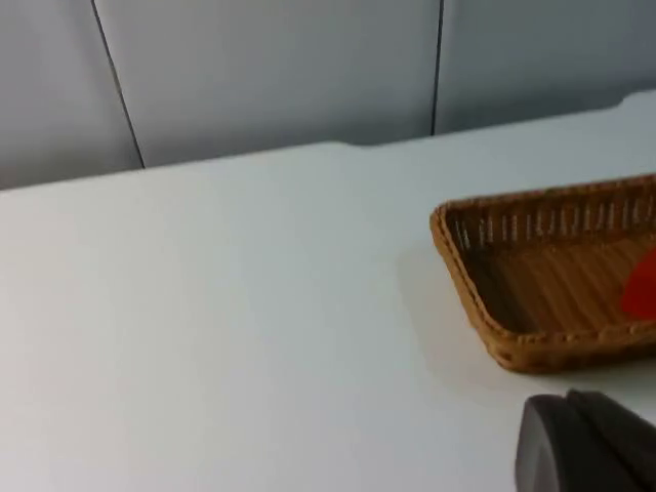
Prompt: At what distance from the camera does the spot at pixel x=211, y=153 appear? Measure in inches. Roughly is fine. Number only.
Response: 32

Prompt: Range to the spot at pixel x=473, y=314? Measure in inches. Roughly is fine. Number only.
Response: 19

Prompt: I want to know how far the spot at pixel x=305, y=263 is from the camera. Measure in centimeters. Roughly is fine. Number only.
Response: 62

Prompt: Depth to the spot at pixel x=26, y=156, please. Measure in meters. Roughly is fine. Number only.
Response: 0.78

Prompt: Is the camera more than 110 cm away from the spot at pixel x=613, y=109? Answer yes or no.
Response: no

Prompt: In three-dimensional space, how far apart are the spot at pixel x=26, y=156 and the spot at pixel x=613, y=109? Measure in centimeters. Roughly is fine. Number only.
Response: 74

